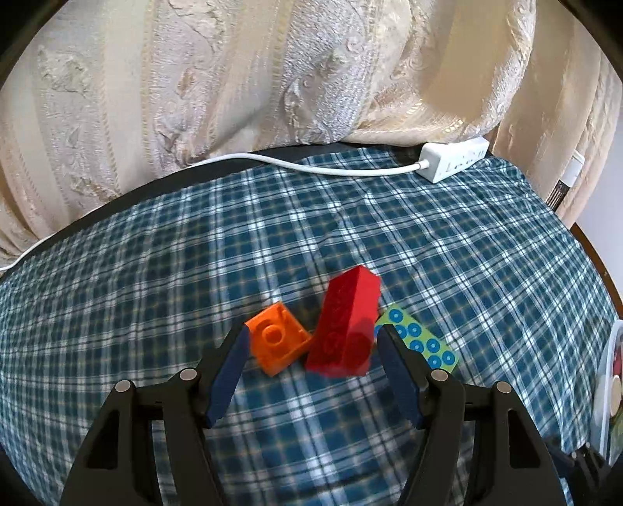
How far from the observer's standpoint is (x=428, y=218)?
0.22m

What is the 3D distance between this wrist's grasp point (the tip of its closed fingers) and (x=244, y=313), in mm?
56

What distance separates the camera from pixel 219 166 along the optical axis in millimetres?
274

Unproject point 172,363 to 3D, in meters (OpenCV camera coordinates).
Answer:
(-0.097, 0.069, 0.135)

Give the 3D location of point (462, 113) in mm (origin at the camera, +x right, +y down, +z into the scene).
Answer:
(185, -185, 209)

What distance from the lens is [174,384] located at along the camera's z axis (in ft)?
0.22

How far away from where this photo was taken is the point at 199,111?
211mm

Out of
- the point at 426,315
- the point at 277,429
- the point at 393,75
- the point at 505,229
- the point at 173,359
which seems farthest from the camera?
the point at 393,75

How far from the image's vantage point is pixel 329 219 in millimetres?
216

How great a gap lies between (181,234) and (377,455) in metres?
0.24

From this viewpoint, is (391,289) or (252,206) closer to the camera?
(391,289)

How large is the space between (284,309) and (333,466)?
0.10 metres

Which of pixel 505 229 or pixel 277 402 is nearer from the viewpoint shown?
pixel 277 402

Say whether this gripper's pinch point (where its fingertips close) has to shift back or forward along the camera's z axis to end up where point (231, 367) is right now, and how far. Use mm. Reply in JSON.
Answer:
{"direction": "back", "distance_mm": 44}

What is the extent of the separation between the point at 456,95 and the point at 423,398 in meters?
0.33

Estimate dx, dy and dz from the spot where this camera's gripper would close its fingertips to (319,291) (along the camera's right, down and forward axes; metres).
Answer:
(0.005, -0.015, 0.041)

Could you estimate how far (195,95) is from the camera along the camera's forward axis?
19.3cm

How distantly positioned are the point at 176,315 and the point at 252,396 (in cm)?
8.4

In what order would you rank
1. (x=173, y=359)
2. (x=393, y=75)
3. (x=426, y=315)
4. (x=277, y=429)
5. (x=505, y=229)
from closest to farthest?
(x=277, y=429), (x=173, y=359), (x=426, y=315), (x=505, y=229), (x=393, y=75)

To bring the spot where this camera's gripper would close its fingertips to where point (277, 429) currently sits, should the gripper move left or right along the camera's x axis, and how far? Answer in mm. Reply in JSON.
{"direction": "left", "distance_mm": 20}

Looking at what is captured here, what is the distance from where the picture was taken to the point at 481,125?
0.20 meters

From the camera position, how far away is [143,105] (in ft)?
0.57

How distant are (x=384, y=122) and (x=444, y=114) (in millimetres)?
84

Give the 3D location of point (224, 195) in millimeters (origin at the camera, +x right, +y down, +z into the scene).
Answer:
(-95, -74, 240)

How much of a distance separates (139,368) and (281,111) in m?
0.28

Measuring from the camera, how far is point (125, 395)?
0.05 m

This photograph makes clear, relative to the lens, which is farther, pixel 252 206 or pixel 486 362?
pixel 252 206
